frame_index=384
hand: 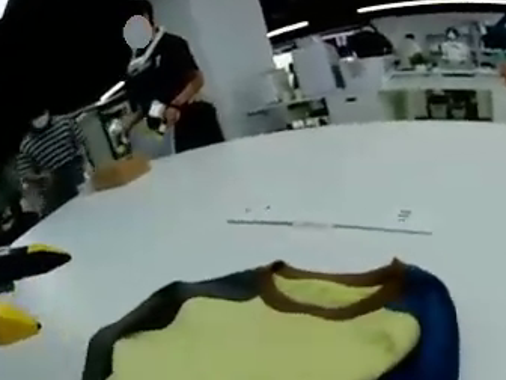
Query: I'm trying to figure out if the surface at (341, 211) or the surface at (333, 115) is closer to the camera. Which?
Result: the surface at (341, 211)
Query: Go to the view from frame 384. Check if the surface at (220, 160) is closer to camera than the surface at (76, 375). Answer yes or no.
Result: no
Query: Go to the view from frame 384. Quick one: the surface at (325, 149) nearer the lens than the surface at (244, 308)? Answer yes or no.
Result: no
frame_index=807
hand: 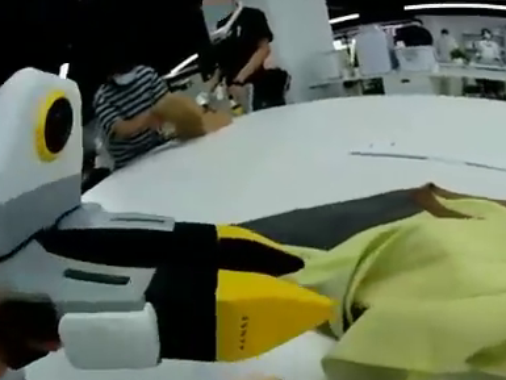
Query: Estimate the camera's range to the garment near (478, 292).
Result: 8.4 centimetres
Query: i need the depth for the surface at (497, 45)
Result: 329.5 centimetres
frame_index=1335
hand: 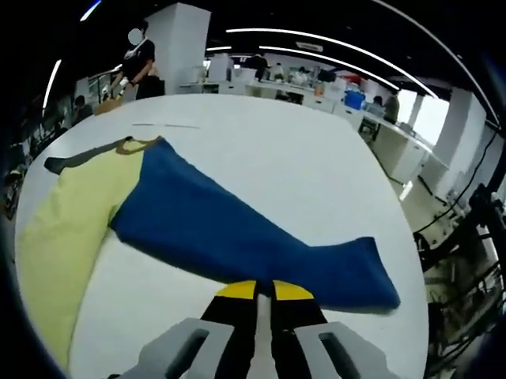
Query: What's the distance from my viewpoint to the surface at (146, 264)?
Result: 11.5 centimetres
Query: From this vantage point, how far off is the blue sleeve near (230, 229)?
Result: 15.2 centimetres
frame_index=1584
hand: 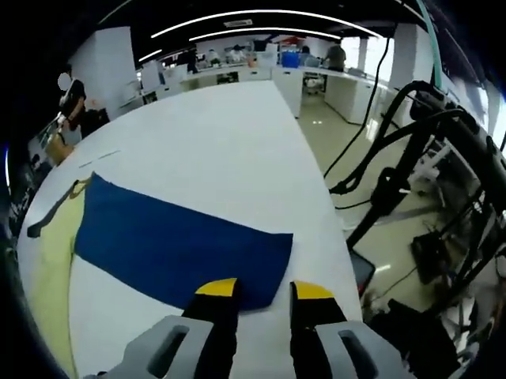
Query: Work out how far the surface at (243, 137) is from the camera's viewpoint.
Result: 27.4 centimetres
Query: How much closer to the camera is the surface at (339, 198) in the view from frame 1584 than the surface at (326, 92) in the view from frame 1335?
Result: 53.7 centimetres
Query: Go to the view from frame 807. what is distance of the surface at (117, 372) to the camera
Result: 17.9 centimetres
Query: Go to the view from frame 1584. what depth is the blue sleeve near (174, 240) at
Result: 14.5 centimetres
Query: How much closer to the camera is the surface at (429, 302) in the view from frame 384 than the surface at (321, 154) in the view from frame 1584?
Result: 132.9 centimetres
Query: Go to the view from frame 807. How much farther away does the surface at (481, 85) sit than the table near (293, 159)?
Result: 270.0 centimetres
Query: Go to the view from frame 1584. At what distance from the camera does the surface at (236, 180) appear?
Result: 20.2 centimetres
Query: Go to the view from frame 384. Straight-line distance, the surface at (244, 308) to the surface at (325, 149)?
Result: 53.8 centimetres
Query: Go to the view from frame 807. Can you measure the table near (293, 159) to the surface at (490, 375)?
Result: 42.8 centimetres
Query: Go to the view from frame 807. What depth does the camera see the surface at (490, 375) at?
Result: 7.6 centimetres
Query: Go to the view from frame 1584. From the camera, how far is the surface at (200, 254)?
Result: 13.7 centimetres
